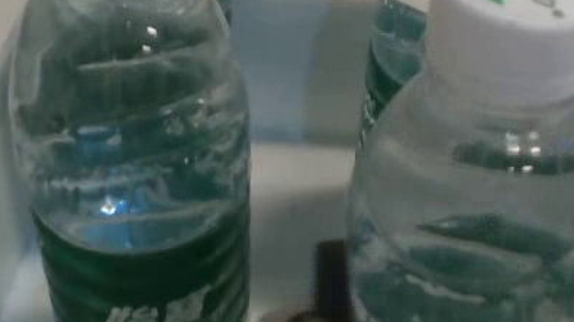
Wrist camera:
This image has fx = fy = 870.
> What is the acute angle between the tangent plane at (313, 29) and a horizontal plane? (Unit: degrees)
88°
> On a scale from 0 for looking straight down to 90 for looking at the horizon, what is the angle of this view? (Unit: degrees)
46°
